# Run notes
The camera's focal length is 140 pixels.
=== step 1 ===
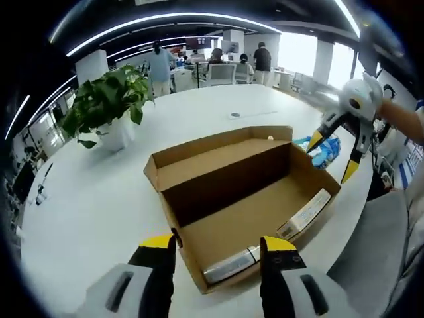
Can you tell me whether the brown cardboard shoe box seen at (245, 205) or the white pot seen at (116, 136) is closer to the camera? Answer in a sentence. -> That would be the brown cardboard shoe box.
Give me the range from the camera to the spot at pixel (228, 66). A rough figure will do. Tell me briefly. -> About 1.69 metres.
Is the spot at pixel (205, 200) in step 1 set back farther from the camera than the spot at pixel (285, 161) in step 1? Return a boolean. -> false
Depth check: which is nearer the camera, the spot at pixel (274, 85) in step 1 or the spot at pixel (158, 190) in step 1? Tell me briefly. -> Closer: the spot at pixel (158, 190) in step 1
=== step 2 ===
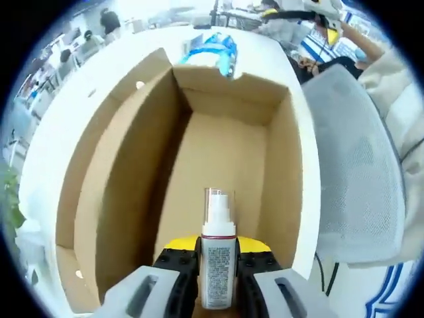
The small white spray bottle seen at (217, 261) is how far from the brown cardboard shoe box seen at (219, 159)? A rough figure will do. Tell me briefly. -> About 0.13 metres.
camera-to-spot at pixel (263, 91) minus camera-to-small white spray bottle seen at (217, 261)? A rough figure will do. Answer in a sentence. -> It's 0.06 metres farther away.
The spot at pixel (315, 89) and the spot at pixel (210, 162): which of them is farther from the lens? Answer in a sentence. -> The spot at pixel (315, 89) is farther.
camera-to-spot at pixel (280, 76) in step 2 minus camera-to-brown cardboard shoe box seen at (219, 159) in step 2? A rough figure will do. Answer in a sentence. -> That's about 0.10 metres.
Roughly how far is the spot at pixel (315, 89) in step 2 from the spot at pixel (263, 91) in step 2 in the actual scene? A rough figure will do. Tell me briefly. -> Roughly 0.26 metres.
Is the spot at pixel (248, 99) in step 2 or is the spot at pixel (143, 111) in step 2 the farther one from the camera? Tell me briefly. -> The spot at pixel (248, 99) in step 2, I'd say.
